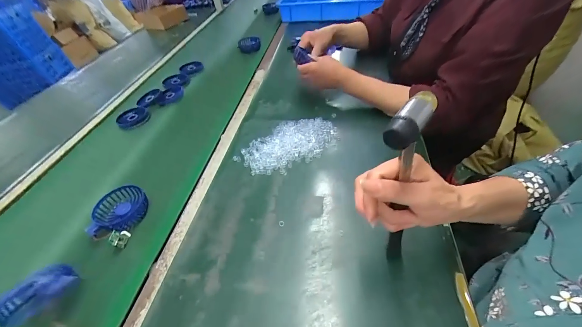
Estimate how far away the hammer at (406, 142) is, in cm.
28.2
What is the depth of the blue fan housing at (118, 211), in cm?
47.2
